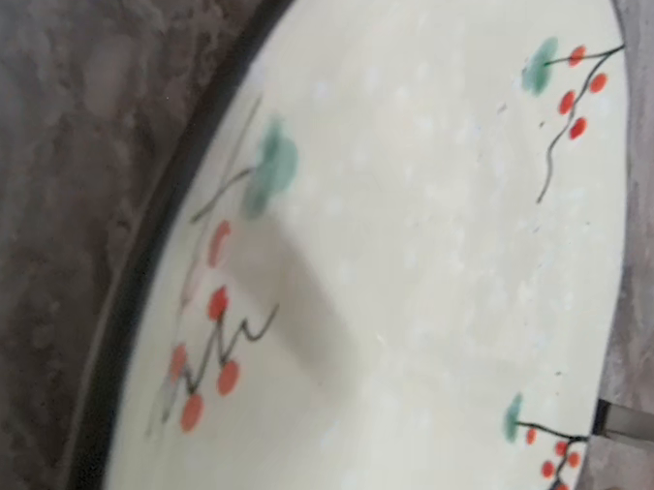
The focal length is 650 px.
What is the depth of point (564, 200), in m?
0.20
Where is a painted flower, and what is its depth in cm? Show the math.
Position in the image: (274, 171)
Edges: (257, 217), (285, 136)
Size in pixels = √((285 − 257)² + (217 − 136)²) = 86 px
Real size ≈ 1.3 cm
Depth = focal length × real size ÷ size in pixels = 650 × 1.3 ÷ 86 = 9.8 cm
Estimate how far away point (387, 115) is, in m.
0.13
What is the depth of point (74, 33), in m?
0.08
